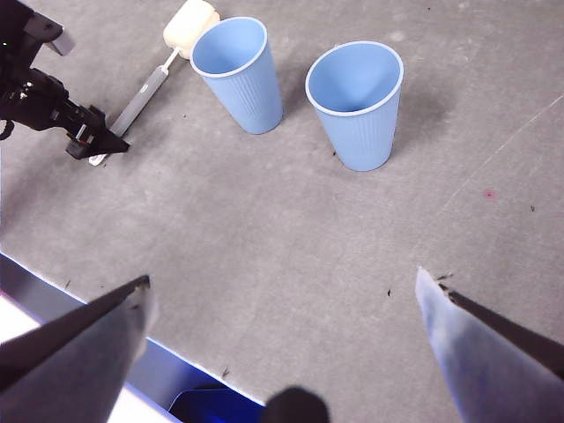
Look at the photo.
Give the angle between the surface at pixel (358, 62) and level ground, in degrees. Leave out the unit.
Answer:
83
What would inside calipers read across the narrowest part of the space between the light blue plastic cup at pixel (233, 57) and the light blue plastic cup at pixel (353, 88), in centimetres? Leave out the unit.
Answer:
5.7
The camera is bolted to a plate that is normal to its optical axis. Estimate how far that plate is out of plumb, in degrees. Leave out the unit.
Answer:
59
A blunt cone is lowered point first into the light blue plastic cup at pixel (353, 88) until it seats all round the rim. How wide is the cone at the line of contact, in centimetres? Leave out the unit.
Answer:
7.5
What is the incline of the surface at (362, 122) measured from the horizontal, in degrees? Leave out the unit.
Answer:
82
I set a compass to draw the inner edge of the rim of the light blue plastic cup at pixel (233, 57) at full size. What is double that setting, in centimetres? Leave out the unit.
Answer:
7.2
